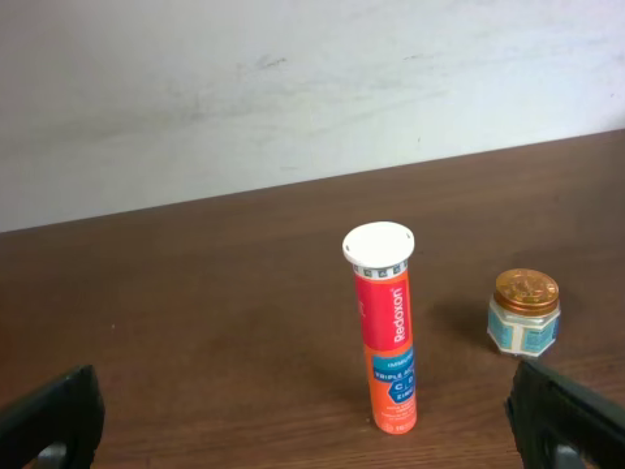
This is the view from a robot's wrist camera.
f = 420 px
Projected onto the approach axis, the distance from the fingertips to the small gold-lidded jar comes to 15.3 centimeters.
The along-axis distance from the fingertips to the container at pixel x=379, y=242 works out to 10.7 centimeters.
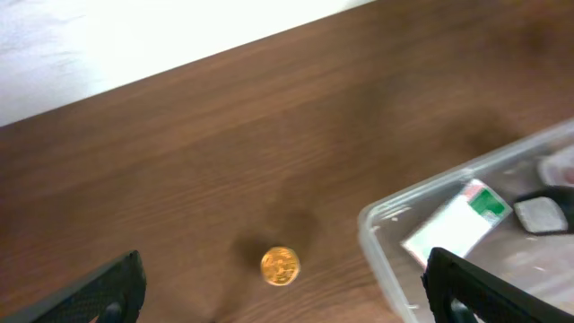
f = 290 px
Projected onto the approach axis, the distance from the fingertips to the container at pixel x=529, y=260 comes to 18.8 centimeters.
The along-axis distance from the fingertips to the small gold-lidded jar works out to 16.8 centimeters.
